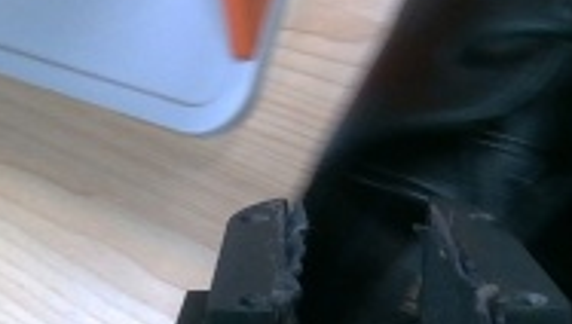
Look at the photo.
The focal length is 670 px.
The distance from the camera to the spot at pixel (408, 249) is 5 inches.
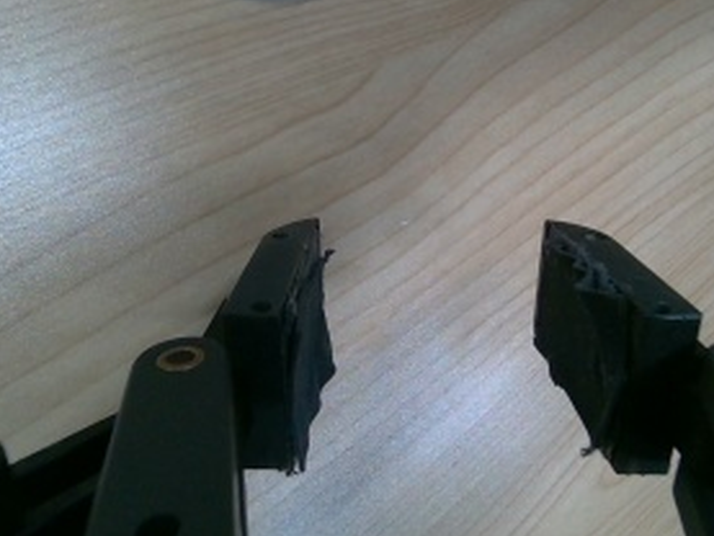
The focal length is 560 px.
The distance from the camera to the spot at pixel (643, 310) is 3 inches.
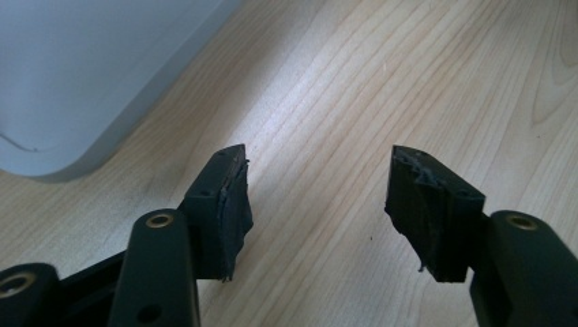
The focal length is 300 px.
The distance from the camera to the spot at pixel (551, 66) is 6 inches.
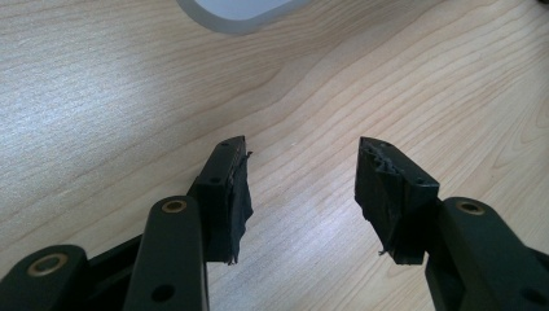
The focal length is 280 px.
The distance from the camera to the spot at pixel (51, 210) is 4 inches.
